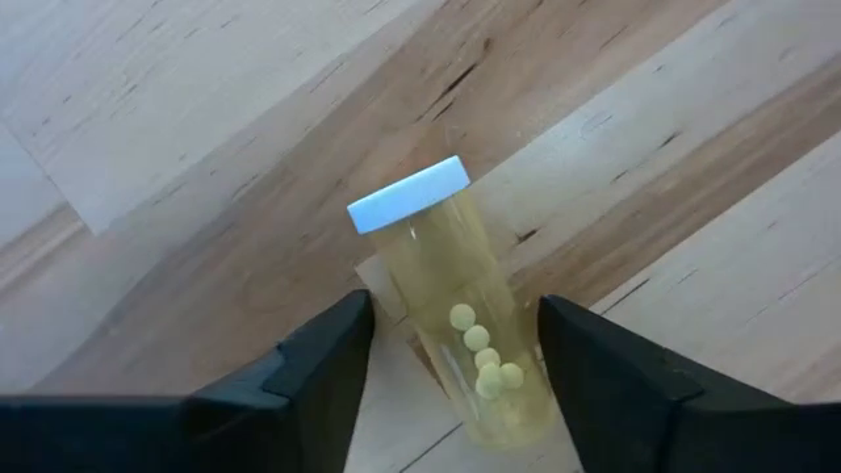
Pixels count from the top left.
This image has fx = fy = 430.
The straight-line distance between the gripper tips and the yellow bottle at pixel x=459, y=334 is 1.7 cm.
